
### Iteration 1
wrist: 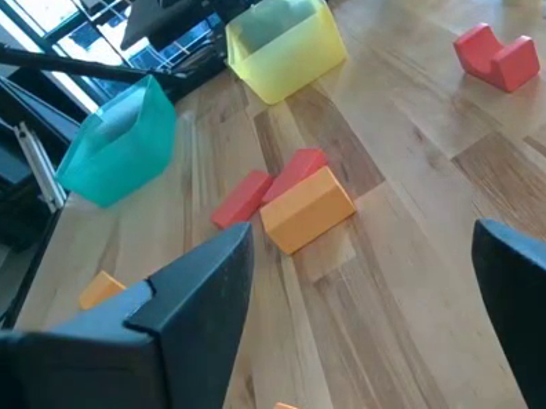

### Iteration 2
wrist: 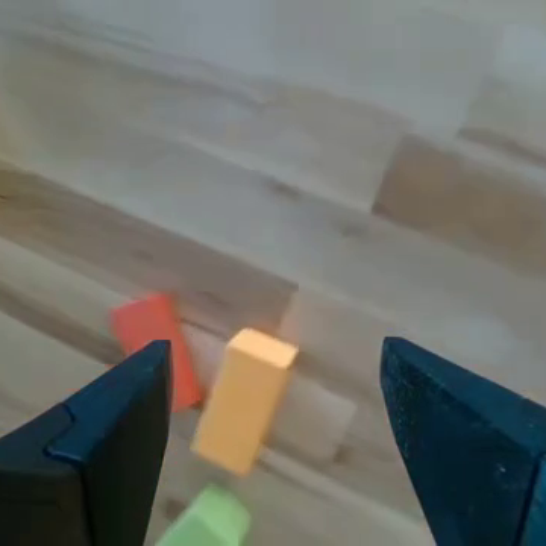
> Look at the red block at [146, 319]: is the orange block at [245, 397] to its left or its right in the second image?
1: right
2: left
1
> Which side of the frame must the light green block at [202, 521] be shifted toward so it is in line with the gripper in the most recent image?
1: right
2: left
1
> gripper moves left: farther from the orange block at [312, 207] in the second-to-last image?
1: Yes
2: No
2
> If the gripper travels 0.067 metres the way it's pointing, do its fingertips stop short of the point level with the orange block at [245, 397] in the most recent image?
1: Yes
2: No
1
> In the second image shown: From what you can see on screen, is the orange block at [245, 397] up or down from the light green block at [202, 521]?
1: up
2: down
1
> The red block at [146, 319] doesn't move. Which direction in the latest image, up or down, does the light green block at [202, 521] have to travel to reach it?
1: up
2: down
1
